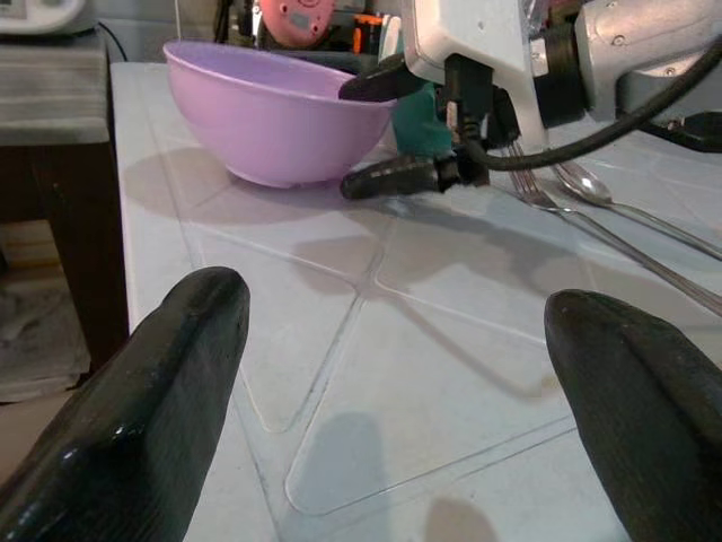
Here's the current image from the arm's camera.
**Question:** Which is further off, the spot at pixel (x=328, y=256) or the fork at (x=536, y=191)? Reply in plain English.
**Answer:** That would be the fork at (x=536, y=191).

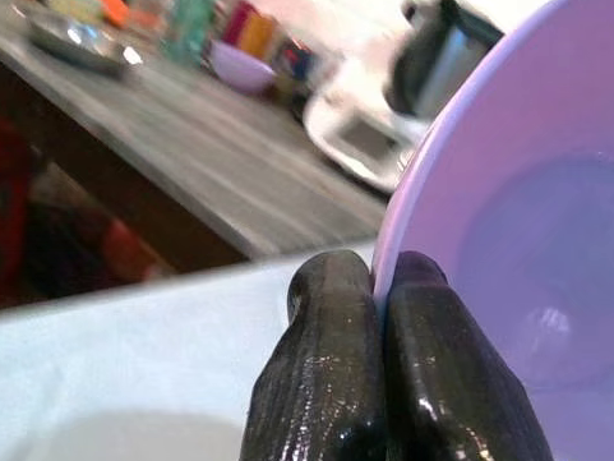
**Question:** Which is further off, the bowl at (x=569, y=305) or the spot at pixel (x=257, y=123)? Reply in plain English.
**Answer:** That would be the spot at pixel (x=257, y=123).

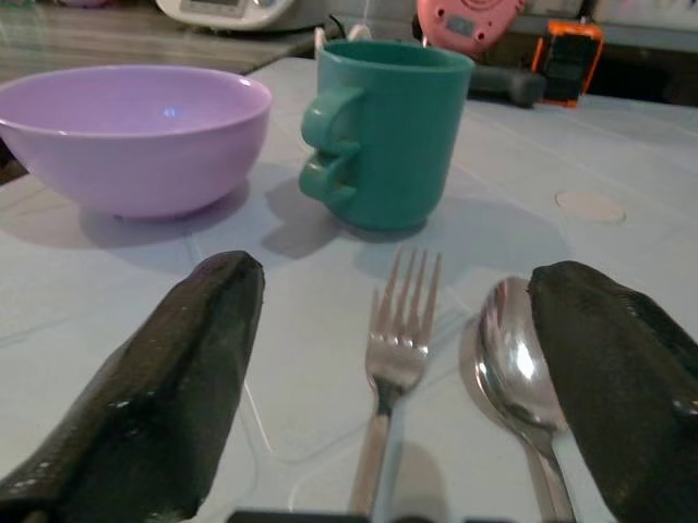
**Question:** Which is further off, the spot at pixel (x=184, y=354) or the fork at (x=398, y=328)? Reply in plain English.
**Answer:** That would be the fork at (x=398, y=328).

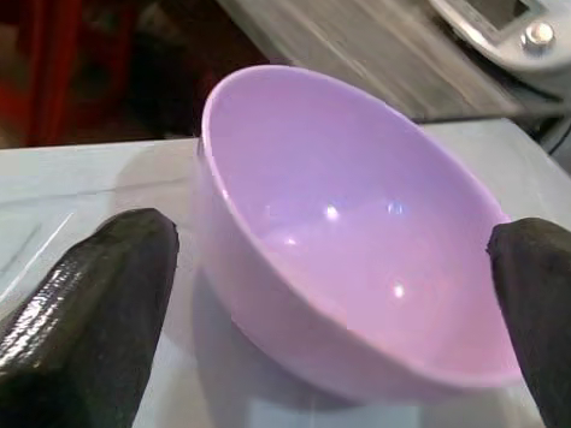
**Question:** Which is further off, the bowl at (x=345, y=245) or the spot at pixel (x=493, y=43)? Reply in plain English.
**Answer:** That would be the spot at pixel (x=493, y=43).

